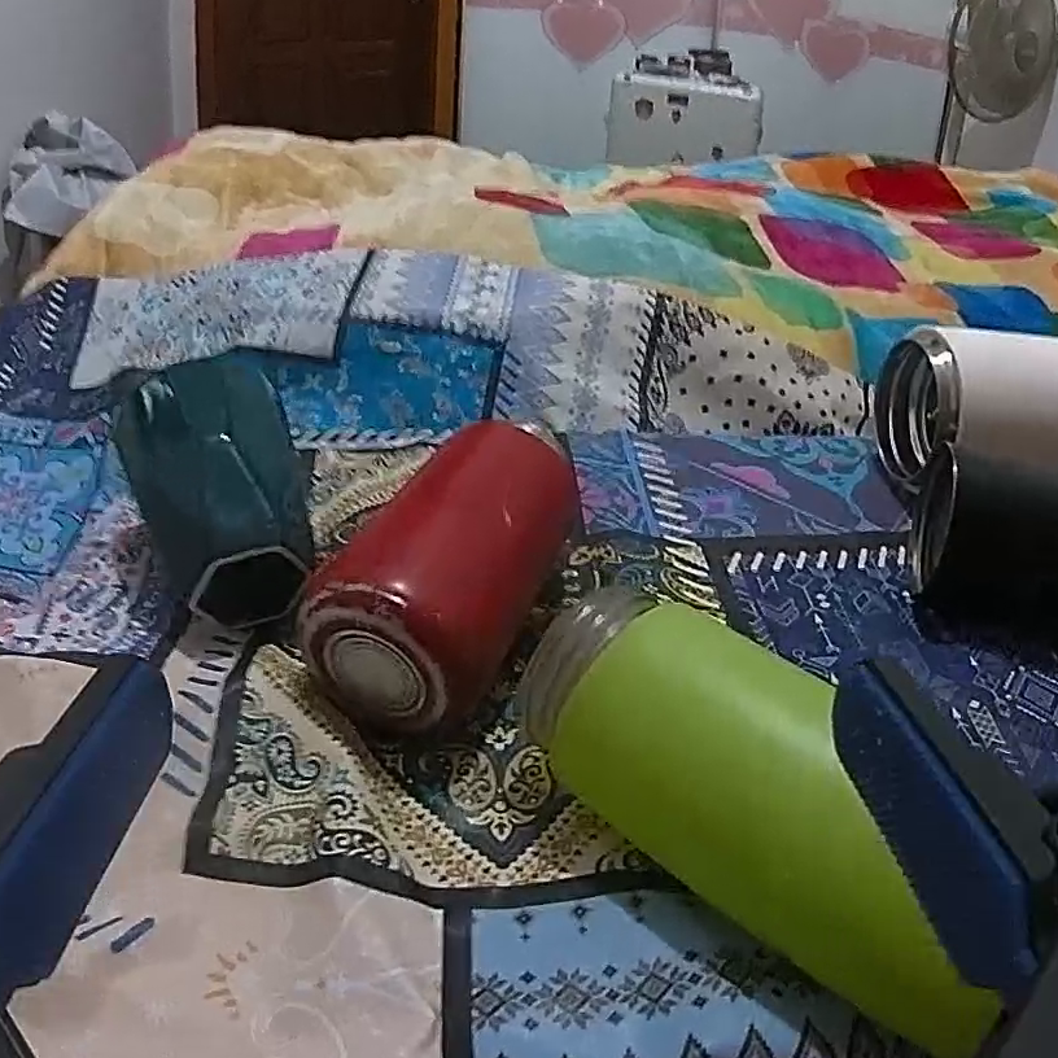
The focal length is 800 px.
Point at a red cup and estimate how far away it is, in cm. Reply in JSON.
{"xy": [411, 619], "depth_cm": 20.8}
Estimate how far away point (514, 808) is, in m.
0.210
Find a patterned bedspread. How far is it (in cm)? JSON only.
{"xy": [368, 1011], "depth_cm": 14.5}
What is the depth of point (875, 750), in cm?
9.5
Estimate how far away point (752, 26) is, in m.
1.933
